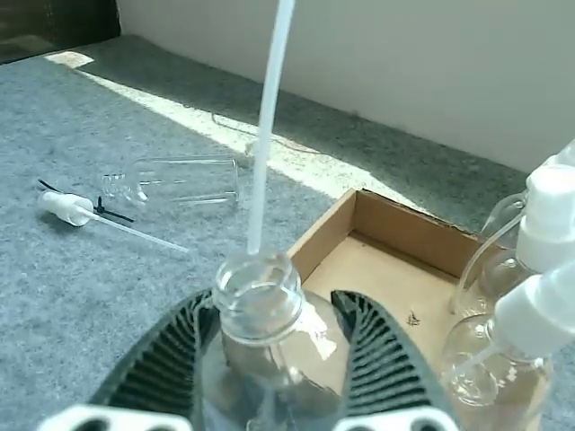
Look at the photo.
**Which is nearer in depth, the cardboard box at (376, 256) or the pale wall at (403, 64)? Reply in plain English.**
Comparing the cardboard box at (376, 256) with the pale wall at (403, 64), the nearer to the camera is the cardboard box.

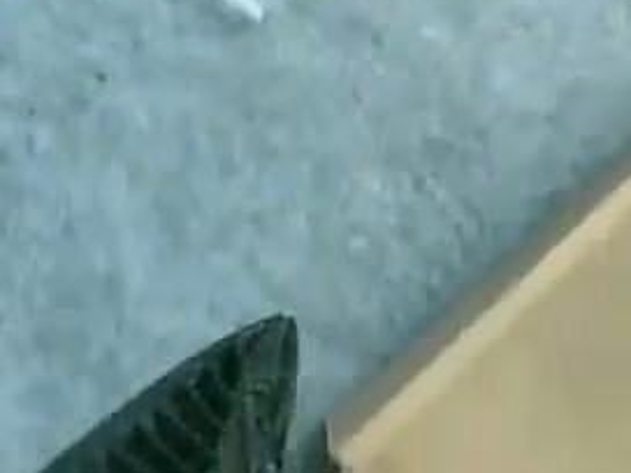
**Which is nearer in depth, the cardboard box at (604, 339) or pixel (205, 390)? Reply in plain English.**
Comparing the cardboard box at (604, 339) with pixel (205, 390), the nearer to the camera is pixel (205, 390).

